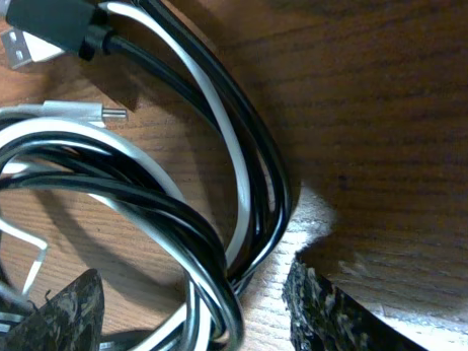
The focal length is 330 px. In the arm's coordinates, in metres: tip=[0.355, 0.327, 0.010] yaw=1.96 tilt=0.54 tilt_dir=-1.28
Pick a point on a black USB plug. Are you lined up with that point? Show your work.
Black USB plug: pixel (66, 21)
Where the gripper would land: (187, 302)
Error right in the picture ≈ -0.042 m
Error up in the picture ≈ 0.076 m
Picture right, in the arm's axes = (cos(yaw), sin(yaw)) = (cos(1.96), sin(1.96)) = (-0.379, 0.925)
Picture up, in the arm's axes = (-sin(yaw), cos(yaw)) = (-0.925, -0.379)
Move = error right × picture right + error up × picture up = -0.042 × (-0.379, 0.925) + 0.076 × (-0.925, -0.379) = (-0.054, -0.068) m
Target = tip + move = (0.355, 0.327) + (-0.054, -0.068) = (0.301, 0.259) m
Distance to move = √((-0.054)² + (-0.068)²) = 0.087 m
Lined up (within 0.02 m)? 0.087 ≥ 0.02, so no
